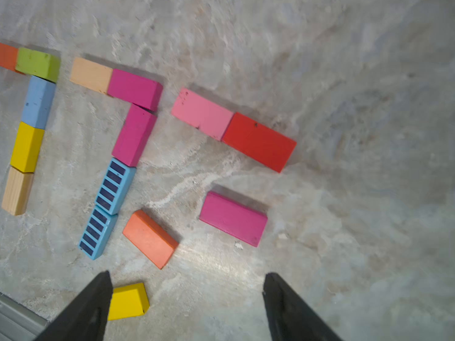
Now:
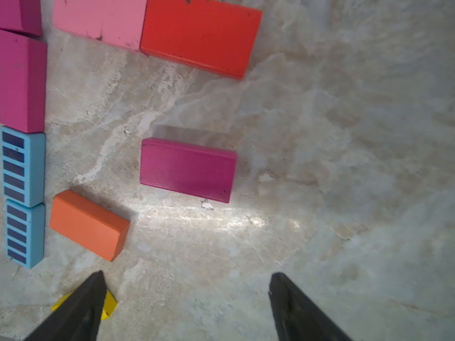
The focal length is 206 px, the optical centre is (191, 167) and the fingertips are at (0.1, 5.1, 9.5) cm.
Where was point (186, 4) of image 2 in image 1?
[254, 126]
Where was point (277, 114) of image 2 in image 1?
[296, 198]
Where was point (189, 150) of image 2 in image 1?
[237, 206]
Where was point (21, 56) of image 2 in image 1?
[143, 123]
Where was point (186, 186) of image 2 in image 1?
[230, 228]
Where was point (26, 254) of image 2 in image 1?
[94, 248]
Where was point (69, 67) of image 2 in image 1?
[167, 133]
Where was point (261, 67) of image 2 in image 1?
[291, 168]
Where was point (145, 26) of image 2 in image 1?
[227, 130]
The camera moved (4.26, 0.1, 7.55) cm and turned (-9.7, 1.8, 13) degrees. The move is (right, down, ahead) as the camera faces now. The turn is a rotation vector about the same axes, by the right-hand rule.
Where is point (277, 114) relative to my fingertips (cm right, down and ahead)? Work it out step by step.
Match in image 1: (296, 198)
Lens distortion: small, but non-square pixels can throw off triangulation
Depth ≈ 12.5 cm
Right of the camera ≈ 5.2 cm
Down from the camera ≈ -3.0 cm
From the fingertips = (right, down, depth) − fingertips = (5.2, -3.0, 12.5) − (0.1, 5.1, 9.5) = (5.1, -8.1, 3.0) cm
Between the fingers? no
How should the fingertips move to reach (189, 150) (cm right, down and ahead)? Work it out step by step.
Match in image 1: (237, 206)
Lens distortion: small
Corrected for the turn = (237, 206) rotated by (9.7, -1.8, -13) degrees = (233, 160)
Parallax in x = 233 − 189 = 44 px
Pixels from centre = 233 − 191 = 42 px
Depth = (focal length × move right − pixels from centre × move ahead) ÷ parallax = (206 × 4.26 − 42 × 7.55) ÷ 44 = (877.56 − 317.1) ÷ 44 = 560.46 ÷ 44 = 12.7 cm
Right of the camera = (x − centre x) × depth ÷ focal length = (189 − 191) × 12.7 ÷ 206 = -0.1 cm
Down from the camera = (y − centre y) × depth ÷ focal length = (150 − 167) × 12.7 ÷ 206 = -1.0 cm
From the fingertips = (right, down, depth) − fingertips = (-0.1, -1.0, 12.7) − (0.1, 5.1, 9.5) = (-0.2, -6.1, 3.2) cm
Between the fingers? no
